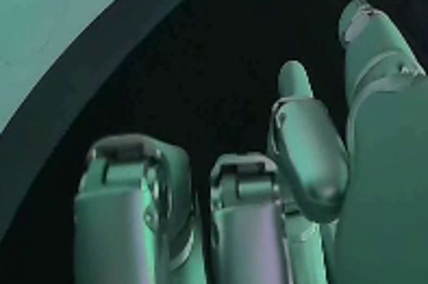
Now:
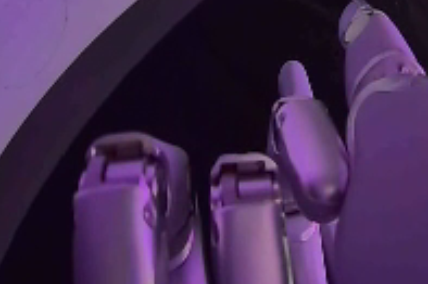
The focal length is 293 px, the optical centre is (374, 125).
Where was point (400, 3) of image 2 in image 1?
out of view
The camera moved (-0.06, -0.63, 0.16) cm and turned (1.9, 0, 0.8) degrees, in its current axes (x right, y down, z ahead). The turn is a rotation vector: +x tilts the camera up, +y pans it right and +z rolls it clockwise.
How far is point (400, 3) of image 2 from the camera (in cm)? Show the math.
In image 1: out of view, so can't triangulate
Depth by eye ≈ 117.8 cm
